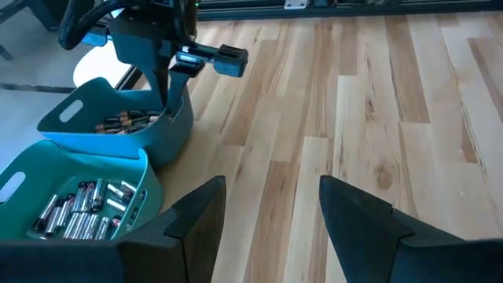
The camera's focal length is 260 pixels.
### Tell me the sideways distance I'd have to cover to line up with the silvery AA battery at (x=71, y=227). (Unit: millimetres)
Left: 254 millimetres.

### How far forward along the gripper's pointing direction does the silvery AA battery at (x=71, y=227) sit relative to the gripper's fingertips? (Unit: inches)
About 7.1 inches.

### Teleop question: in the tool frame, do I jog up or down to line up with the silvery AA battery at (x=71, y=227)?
Down.

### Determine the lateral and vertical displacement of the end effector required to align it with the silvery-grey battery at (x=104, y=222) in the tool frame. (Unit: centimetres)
Left: 20.9 centimetres, down: 15.8 centimetres.

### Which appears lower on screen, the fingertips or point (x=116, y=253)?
Point (x=116, y=253).

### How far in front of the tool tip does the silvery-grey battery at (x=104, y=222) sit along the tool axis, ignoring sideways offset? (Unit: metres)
About 0.182 metres.

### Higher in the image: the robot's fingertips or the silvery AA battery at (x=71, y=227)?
The robot's fingertips.

